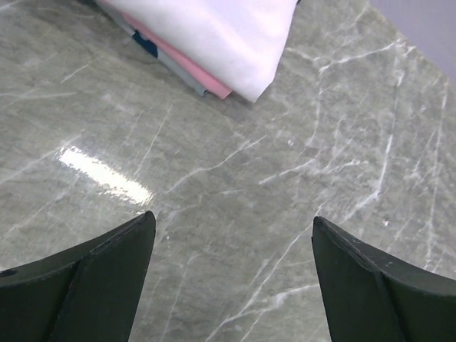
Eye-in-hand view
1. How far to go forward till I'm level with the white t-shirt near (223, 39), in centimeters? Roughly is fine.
approx. 18 cm
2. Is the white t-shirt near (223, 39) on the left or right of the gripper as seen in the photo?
left
